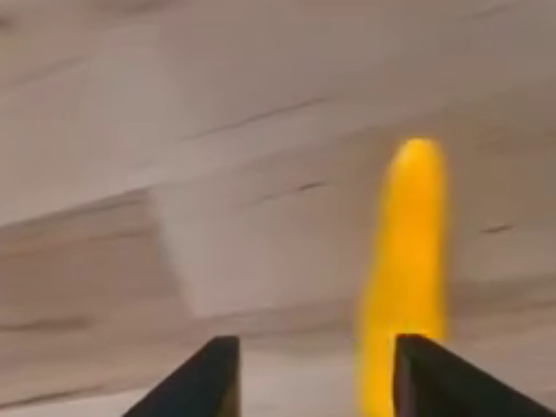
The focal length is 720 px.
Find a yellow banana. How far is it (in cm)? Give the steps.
Location: (401, 295)
Edges: (361, 304), (447, 309)
Span in the image = sqrt((447 - 361)**2 + (309 - 304)**2) = 86 px
Actual span ~ 1.6 cm
Depth = focal length * actual span / span in the image = 720 * 1.6 / 86 = 13.4 cm
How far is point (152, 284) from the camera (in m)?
0.155
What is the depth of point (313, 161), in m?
0.138
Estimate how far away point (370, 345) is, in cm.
13.9
